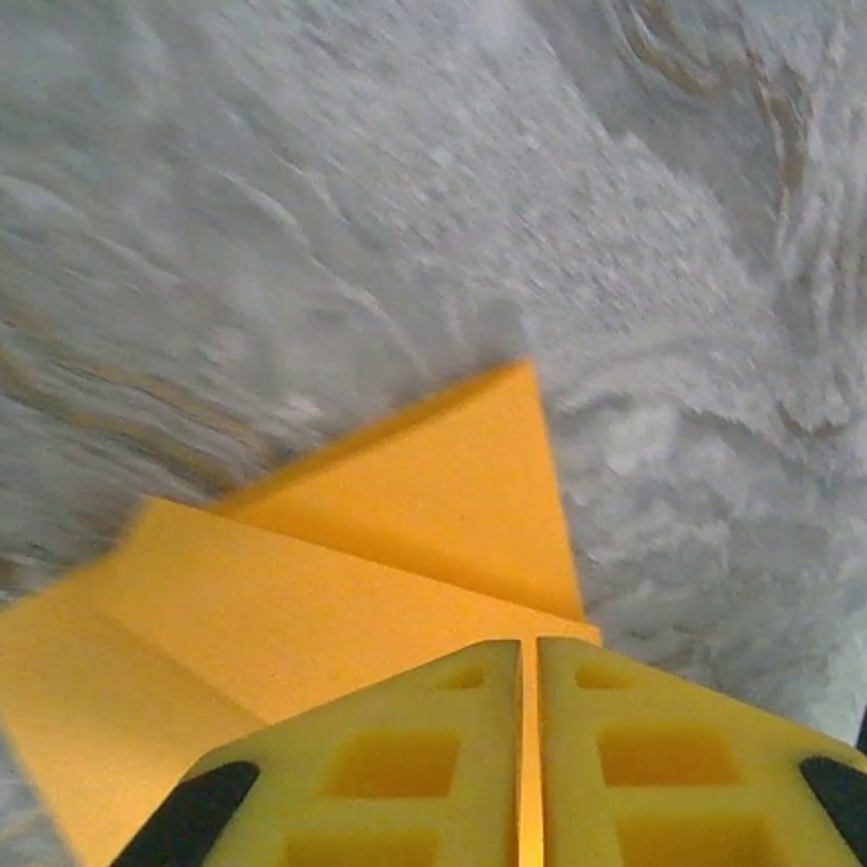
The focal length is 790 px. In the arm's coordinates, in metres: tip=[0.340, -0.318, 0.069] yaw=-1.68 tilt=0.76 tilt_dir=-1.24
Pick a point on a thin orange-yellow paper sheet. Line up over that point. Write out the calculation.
Thin orange-yellow paper sheet: pixel (216, 626)
Where the gripper would land: (336, 567)
Gap right in the image ≈ -0.020 m
Gap up in the image ≈ -0.005 m
Image right, in the arm's axes = (cos(yaw), sin(yaw)) = (cos(-1.68), sin(-1.68)) = (-0.109, -0.994)
Image up, in the arm's axes = (-sin(yaw), cos(yaw)) = (0.994, -0.109)
Move = gap right × image right + gap up × image up = -0.020 × (-0.109, -0.994) + (-0.005) × (0.994, -0.109) = (-0.003, 0.020) m
Target = tip + move = (0.340, -0.318) + (-0.003, 0.020) = (0.337, -0.298) m
Distance to move = √((-0.003)² + 0.020²) = 0.02022 m
Lined up already (within 0.02 m)? 0.02022 ≥ 0.02, so no
